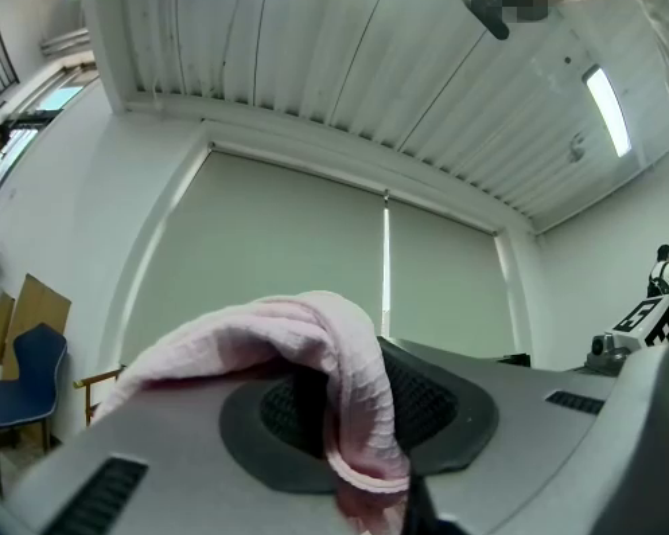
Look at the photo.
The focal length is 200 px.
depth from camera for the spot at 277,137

150.4 centimetres, roughly.

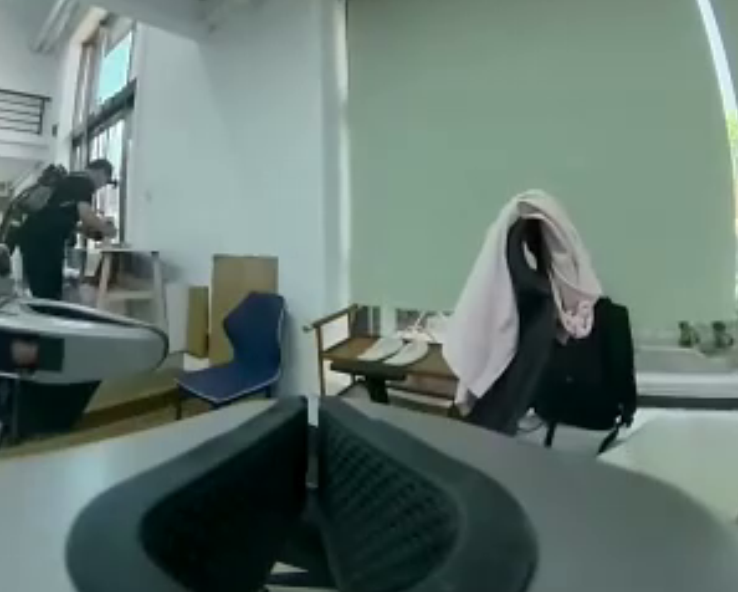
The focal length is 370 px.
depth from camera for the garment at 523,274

67.8 centimetres, roughly.

